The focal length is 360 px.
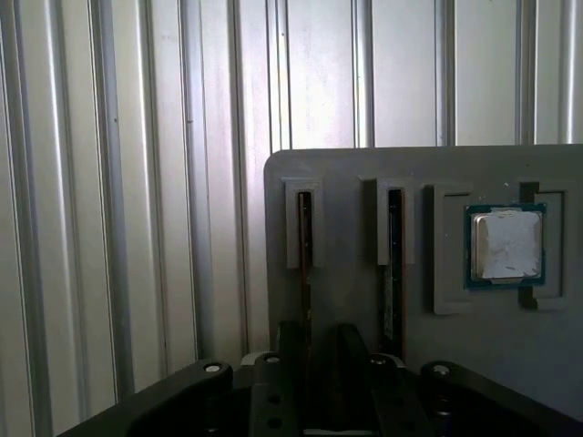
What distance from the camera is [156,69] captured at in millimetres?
163

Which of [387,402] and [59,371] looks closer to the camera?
[387,402]

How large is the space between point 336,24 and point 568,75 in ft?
0.374

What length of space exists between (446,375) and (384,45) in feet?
0.463

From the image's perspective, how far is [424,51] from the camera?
6.56 inches

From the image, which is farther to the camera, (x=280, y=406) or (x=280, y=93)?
(x=280, y=93)

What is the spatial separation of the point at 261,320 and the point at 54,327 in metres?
0.099

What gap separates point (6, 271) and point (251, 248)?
0.115m

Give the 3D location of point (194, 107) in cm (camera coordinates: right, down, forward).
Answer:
(-4.5, -5.3, 16.5)

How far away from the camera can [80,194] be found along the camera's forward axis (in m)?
0.166

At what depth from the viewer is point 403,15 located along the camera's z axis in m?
0.165

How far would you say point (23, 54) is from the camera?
161 millimetres

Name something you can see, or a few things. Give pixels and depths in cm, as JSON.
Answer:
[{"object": "square silver chip", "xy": [506, 244], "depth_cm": 15.4}, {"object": "ram", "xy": [305, 247], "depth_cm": 14.3}, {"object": "flat grey plastic tray", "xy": [364, 167], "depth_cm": 16.0}]

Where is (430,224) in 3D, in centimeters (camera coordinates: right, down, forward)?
(6.1, 0.1, 16.0)

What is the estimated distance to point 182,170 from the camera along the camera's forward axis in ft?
0.547

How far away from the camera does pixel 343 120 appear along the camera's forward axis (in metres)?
0.167

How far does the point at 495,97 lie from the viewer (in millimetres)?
169
